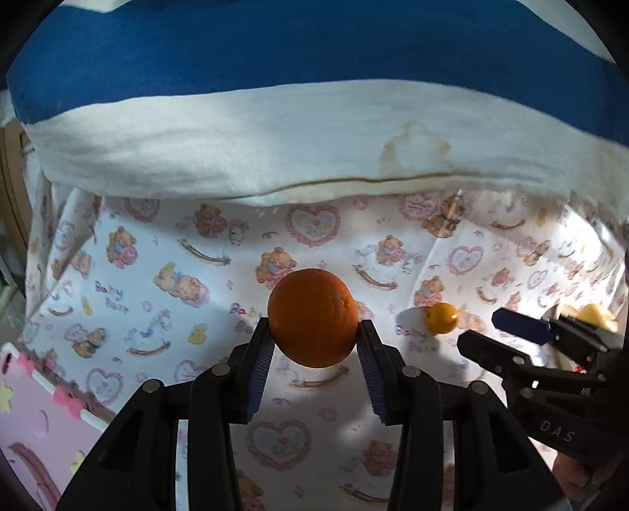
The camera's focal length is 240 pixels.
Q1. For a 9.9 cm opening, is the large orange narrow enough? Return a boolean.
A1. True

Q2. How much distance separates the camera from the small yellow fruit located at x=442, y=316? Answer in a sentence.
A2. The small yellow fruit located at x=442, y=316 sits about 18 cm away.

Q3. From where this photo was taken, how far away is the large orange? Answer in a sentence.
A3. It's 10 cm away.

